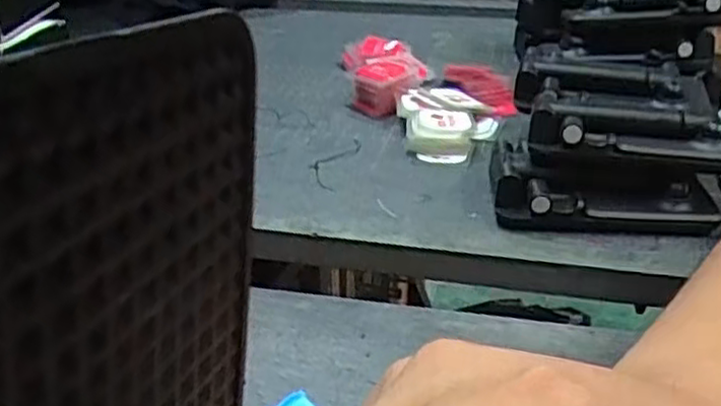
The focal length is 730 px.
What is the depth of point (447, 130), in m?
0.453
